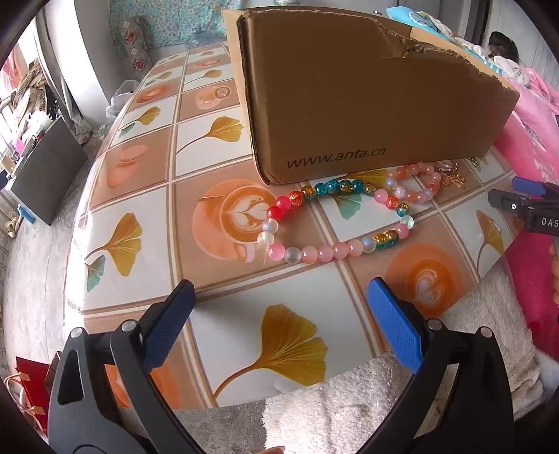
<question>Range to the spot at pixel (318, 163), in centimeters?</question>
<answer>13.9</answer>
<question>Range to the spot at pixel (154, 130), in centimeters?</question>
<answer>20.2</answer>
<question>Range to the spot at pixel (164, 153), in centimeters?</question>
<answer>17.8</answer>
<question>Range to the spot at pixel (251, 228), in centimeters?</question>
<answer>13.5</answer>
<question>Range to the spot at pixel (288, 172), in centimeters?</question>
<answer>14.1</answer>
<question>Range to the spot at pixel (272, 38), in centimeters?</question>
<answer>6.3</answer>
